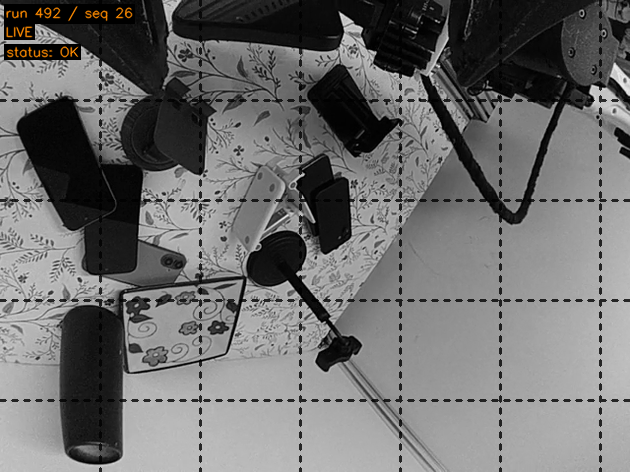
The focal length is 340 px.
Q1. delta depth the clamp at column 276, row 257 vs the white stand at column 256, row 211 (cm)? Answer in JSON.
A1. {"answer_cm": 11.5}

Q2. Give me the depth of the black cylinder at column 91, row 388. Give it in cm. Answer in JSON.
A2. {"answer_cm": 30.7}

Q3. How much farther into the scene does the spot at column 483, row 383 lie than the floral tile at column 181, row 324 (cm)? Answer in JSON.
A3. {"answer_cm": 10.8}

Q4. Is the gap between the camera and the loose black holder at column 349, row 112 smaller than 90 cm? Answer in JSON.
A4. {"answer": true}

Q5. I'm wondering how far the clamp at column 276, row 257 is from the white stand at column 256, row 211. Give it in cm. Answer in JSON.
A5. {"answer_cm": 13.4}

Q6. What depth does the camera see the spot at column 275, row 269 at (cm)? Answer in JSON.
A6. {"answer_cm": 57.2}

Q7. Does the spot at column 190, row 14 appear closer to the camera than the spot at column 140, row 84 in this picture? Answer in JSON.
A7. {"answer": false}

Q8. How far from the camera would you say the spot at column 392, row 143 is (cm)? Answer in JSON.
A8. {"answer_cm": 58.2}

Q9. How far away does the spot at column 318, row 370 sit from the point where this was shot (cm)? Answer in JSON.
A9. {"answer_cm": 82.5}

